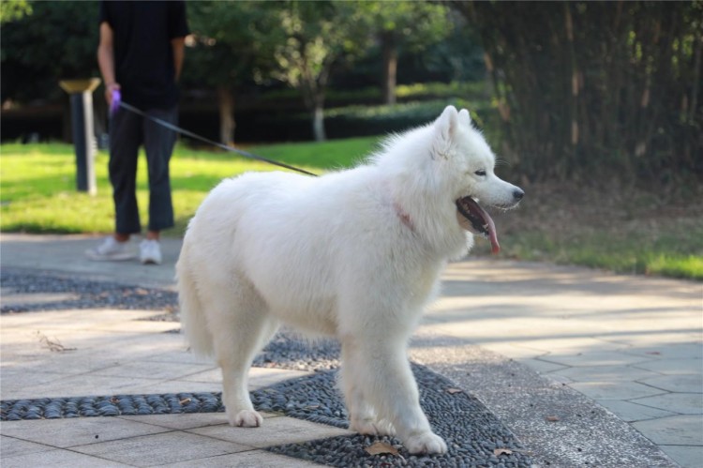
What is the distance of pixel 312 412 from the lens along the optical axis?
480cm

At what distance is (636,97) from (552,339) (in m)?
6.61

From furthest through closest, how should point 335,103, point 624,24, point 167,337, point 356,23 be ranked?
point 335,103 → point 356,23 → point 624,24 → point 167,337

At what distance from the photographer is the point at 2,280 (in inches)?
340

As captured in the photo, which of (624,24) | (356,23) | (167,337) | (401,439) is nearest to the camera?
(401,439)

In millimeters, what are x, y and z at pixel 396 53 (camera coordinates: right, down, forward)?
(1886, -7623, 39938)

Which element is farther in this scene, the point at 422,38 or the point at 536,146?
the point at 422,38

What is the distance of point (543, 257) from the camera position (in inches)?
382

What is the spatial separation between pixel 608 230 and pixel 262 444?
7280 millimetres

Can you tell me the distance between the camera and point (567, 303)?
7.59 meters

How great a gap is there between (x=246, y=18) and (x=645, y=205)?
71.9 feet

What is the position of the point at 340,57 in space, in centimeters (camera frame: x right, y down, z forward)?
(-44, -714, 3819)

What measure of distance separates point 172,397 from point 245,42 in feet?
96.1

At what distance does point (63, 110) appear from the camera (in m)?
34.6

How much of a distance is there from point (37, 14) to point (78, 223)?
21500 millimetres

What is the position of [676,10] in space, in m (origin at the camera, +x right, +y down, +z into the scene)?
(3.99, -2.74, 11.59)

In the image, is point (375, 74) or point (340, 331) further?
point (375, 74)

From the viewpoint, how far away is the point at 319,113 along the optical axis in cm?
3525

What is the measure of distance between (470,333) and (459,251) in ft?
8.11

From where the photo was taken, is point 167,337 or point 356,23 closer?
point 167,337

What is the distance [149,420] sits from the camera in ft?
15.3

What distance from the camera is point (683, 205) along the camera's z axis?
1147cm

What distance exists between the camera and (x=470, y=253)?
1023 centimetres
